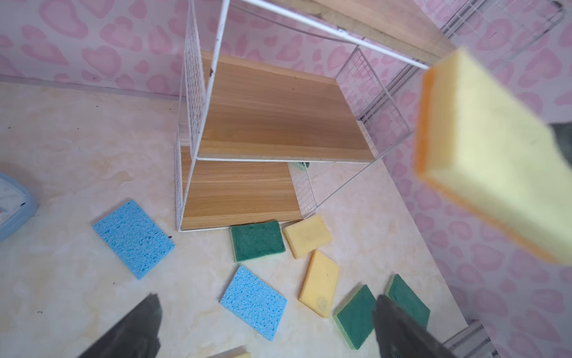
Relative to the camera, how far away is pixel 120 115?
48.1 centimetres

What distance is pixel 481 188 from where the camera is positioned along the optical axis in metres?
0.11

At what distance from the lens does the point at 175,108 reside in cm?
55.9

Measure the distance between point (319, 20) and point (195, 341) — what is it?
1.484ft

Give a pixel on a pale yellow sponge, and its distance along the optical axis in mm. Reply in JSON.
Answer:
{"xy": [492, 160], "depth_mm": 111}

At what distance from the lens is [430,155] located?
11.2 cm

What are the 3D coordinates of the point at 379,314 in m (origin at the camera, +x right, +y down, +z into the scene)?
(0.038, 0.052, 0.095)

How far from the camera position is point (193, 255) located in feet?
1.39

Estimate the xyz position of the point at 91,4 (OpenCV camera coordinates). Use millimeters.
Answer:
(-368, -310, 391)

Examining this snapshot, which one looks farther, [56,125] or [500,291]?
[500,291]

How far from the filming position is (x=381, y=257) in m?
0.65

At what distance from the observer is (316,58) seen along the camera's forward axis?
2.212 feet

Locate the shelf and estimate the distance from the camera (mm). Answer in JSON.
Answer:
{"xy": [282, 119], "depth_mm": 338}

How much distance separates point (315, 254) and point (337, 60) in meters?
0.54

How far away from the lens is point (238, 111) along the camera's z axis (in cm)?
30.6

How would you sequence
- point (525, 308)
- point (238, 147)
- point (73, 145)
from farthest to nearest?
point (525, 308), point (73, 145), point (238, 147)

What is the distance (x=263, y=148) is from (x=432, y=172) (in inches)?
8.34

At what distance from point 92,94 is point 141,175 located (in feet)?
0.73

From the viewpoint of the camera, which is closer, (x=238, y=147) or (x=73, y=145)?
(x=238, y=147)
